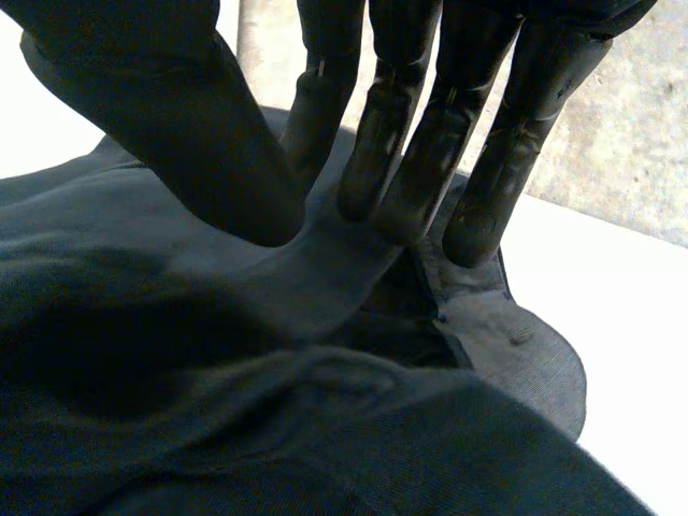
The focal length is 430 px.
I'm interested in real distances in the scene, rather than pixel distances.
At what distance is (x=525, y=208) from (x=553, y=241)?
0.318ft

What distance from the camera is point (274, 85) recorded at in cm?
76.6

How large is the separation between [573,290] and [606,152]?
0.853ft

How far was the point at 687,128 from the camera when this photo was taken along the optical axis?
43.6 cm

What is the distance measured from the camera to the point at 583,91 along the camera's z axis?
48.3 centimetres

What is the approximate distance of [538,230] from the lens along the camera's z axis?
0.434 metres

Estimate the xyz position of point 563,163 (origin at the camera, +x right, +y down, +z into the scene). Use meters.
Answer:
(0.274, -0.111, 0.515)

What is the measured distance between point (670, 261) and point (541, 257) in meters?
0.163

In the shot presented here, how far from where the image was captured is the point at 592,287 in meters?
0.327

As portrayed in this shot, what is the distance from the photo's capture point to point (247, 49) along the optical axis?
0.782 m

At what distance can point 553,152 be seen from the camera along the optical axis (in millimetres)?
519

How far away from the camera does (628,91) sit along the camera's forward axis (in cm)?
45.7

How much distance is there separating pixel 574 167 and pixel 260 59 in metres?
0.561

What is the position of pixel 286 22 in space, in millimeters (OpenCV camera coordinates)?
(-91, -394, 713)

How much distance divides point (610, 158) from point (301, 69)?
48.9 centimetres

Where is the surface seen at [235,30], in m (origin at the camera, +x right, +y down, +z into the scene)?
(-0.189, -0.406, 0.762)

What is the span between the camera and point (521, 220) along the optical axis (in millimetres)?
451

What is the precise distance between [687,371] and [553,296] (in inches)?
3.36
